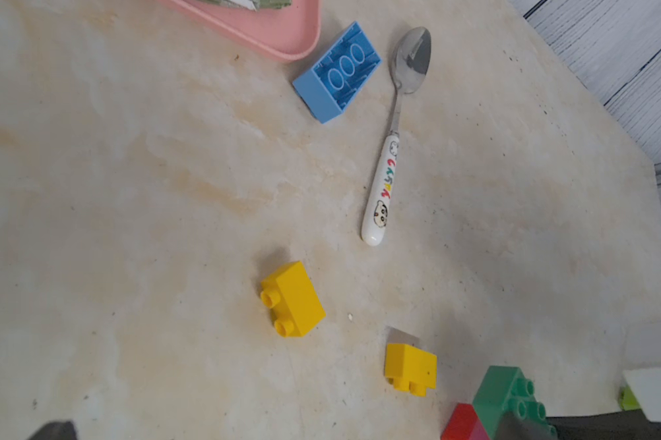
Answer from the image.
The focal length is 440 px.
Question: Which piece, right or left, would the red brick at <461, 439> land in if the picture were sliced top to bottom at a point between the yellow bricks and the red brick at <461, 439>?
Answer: Right

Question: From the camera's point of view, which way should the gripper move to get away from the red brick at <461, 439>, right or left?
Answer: Left

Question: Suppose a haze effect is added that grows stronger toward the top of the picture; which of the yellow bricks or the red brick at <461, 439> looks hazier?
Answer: The yellow bricks

